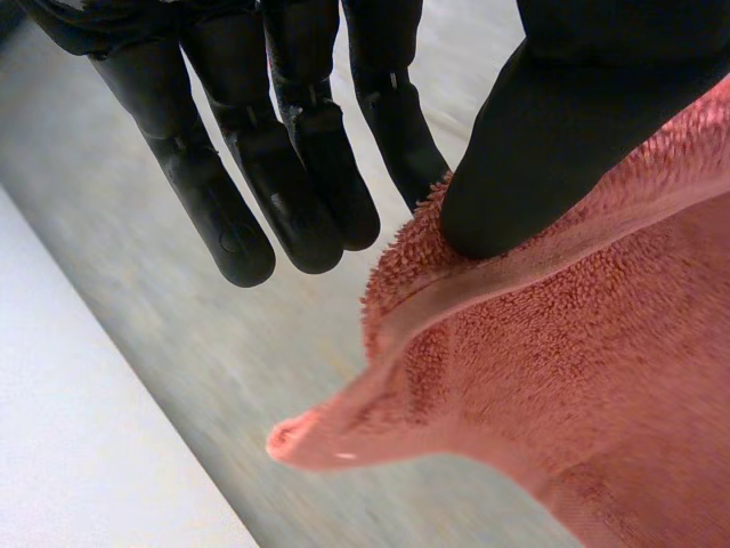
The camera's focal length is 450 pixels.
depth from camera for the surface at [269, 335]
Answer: 61.4 centimeters
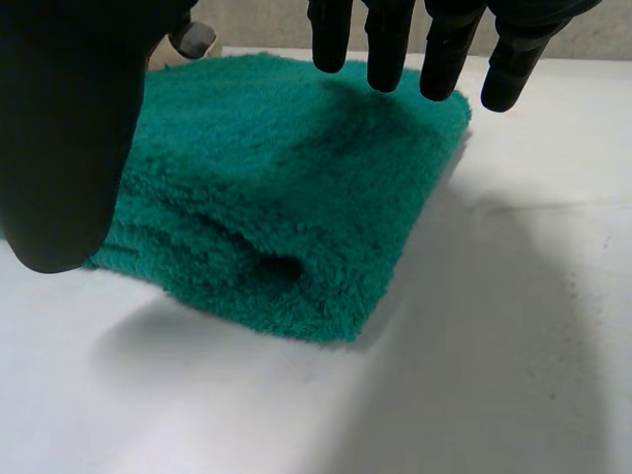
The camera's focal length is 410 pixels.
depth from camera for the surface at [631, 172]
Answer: 21.2 centimeters
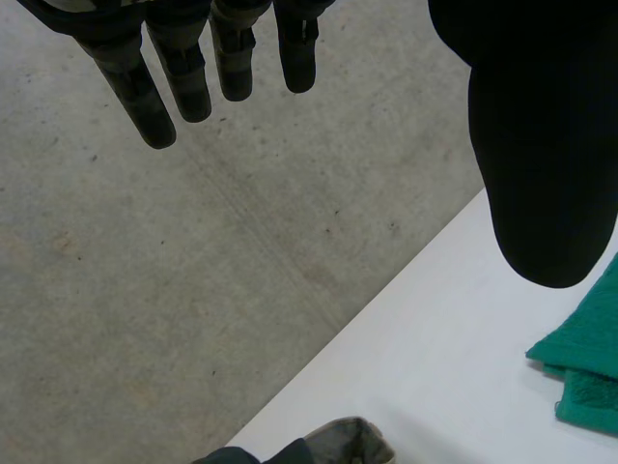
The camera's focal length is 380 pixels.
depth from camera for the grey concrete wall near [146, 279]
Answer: 60.5 centimeters
